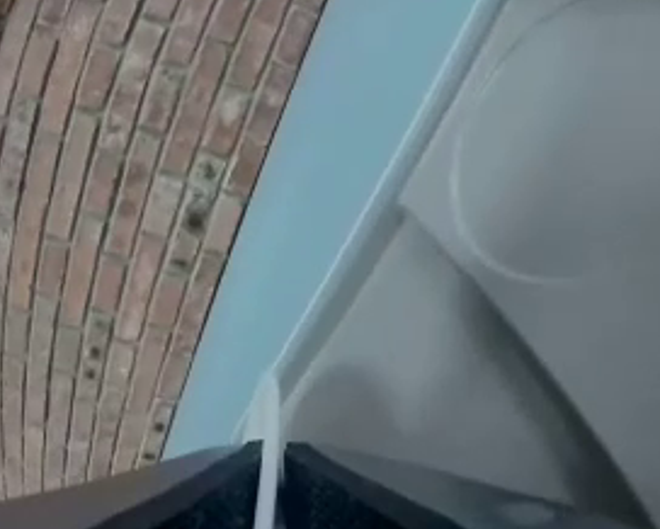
[INFO] 3D dist pixel (401, 15) to pixel (161, 192): 52.5 cm
[INFO] measured distance pixel (81, 120) to pixel (471, 122): 68.1 cm
[INFO] straight-line distance pixel (8, 425) to pixel (139, 158): 78.3 cm
